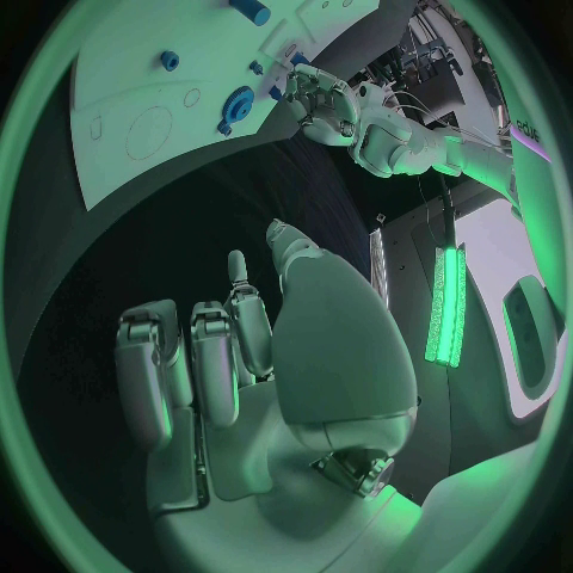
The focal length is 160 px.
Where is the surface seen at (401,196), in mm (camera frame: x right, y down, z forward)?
(2083, -1257, 2189)

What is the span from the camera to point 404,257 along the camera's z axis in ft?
6.27

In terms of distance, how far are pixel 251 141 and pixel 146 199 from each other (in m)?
0.34

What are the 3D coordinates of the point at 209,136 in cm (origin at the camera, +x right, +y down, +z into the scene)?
(-13.0, -21.6, 22.5)

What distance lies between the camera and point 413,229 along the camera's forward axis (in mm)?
1991

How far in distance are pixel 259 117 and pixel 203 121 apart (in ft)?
0.59

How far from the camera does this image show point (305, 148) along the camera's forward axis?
5.402ft

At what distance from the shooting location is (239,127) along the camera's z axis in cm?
27.6

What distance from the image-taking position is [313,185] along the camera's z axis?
1.58 meters

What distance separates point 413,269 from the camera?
1.70 metres

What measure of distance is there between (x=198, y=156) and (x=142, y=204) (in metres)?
0.14

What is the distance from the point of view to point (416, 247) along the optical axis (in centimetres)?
181.3

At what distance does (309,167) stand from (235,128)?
1.62 m

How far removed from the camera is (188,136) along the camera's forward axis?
181mm

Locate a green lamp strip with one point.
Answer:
(449, 305)
